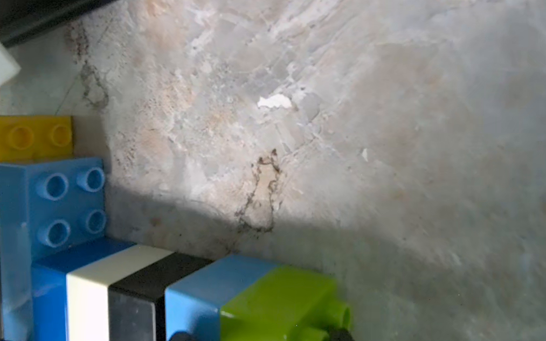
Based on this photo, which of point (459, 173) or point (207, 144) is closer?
point (459, 173)

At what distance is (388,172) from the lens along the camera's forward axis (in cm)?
10.3

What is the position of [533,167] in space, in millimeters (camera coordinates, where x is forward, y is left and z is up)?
(91, -62, 1)

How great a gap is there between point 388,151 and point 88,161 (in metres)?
0.109

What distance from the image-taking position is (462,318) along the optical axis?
0.102 metres

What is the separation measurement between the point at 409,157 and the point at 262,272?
0.051m

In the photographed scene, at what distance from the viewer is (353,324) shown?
0.114m

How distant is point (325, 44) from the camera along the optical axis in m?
0.105

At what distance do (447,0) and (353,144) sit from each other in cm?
4.1

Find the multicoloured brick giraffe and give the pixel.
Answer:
(88, 309)

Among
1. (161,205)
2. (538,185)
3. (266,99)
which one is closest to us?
(538,185)

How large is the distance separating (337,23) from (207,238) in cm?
7.9

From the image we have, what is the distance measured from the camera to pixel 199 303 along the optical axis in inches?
3.53

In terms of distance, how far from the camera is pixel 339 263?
113 millimetres

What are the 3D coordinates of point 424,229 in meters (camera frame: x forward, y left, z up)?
(0.102, -0.041, -0.014)

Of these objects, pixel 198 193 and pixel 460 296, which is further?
pixel 198 193

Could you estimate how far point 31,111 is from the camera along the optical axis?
158 mm

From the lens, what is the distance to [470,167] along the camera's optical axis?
96mm
